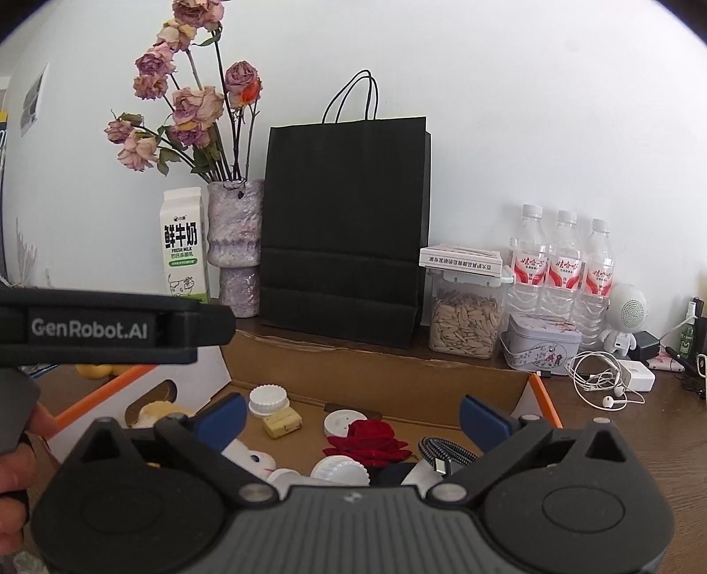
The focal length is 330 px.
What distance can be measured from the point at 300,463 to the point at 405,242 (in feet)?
1.005

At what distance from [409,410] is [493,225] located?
350 millimetres

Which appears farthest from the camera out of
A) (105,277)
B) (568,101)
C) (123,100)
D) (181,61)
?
(105,277)

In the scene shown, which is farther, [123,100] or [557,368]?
[123,100]

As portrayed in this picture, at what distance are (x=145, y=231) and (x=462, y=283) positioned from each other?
2.576 feet

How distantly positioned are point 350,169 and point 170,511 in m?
0.457

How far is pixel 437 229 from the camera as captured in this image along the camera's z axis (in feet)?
1.704

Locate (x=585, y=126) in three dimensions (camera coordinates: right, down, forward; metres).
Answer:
(0.388, -0.324, 0.376)

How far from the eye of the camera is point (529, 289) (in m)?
0.452

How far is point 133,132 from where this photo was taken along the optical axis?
15.22 inches

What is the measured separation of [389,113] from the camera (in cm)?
47.8

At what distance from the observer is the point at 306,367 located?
0.318 m

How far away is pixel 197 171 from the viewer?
484 millimetres

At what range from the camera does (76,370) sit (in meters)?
0.340

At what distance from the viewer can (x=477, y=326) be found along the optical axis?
0.429 m

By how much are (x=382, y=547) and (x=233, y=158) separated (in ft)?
2.024

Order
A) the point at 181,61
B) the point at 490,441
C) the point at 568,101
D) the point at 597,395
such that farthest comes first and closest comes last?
the point at 181,61, the point at 568,101, the point at 597,395, the point at 490,441

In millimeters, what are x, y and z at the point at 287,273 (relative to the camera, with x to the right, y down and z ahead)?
(-104, -70, 504)

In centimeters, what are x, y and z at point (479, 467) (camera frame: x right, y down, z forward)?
(2.8, 3.3, 6.4)

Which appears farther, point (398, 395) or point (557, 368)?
point (557, 368)

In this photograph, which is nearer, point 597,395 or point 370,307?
point 597,395

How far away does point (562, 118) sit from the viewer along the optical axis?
1.270ft

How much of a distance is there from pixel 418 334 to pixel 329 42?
56.7 centimetres
